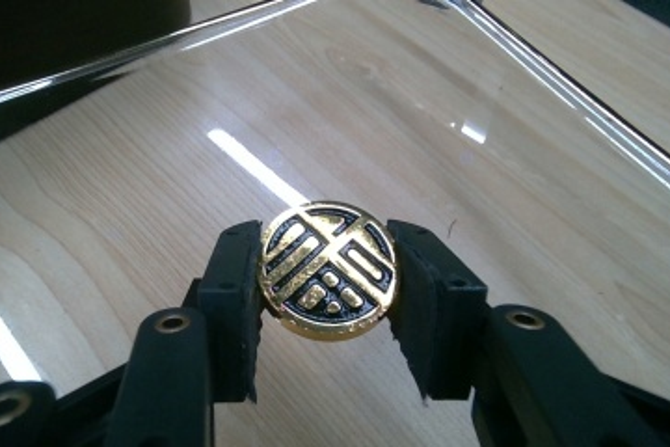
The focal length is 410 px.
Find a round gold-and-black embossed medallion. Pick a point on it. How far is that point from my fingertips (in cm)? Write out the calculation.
Where the fingertips would meet: at (319, 246), depth ≈ 11.2 cm
Round gold-and-black embossed medallion: at (328, 272), depth ≈ 8.9 cm
Forward = object depth - fingertip depth = 8.9 - 11.2 = -2.3 cm
Right of the fingertips ≈ 0.0 cm
Down from the fingertips ≈ 0.4 cm
Total distance = √(forward² + right² + down²) = √((-2.3)² + 0.0² + 0.4²) = 2.3 cm
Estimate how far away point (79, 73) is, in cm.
18.7
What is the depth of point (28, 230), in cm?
16.7
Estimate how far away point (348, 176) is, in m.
0.191
